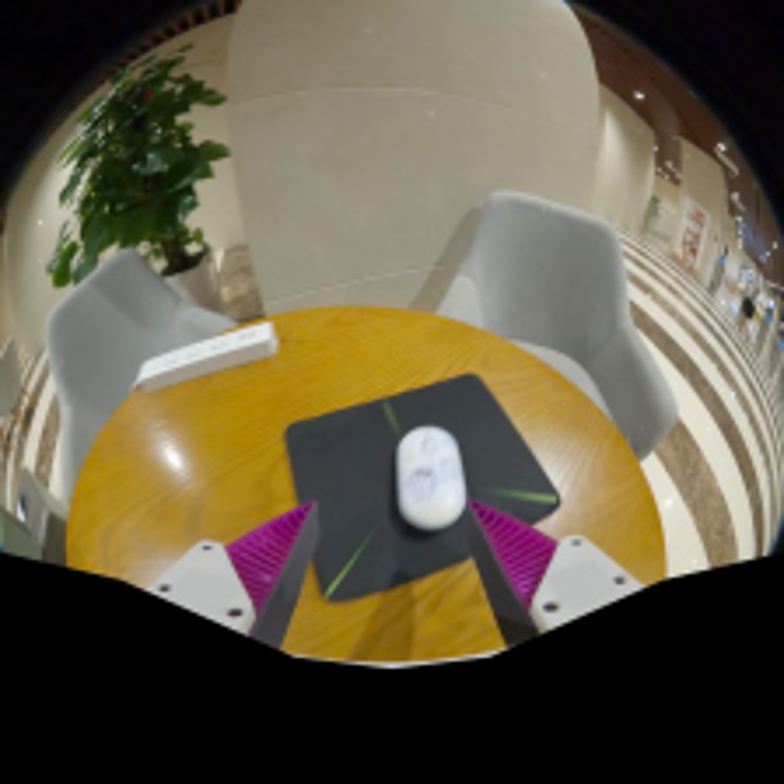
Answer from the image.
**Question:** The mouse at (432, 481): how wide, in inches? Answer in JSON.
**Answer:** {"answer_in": 2.3}

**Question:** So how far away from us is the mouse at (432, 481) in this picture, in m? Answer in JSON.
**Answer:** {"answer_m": 0.256}

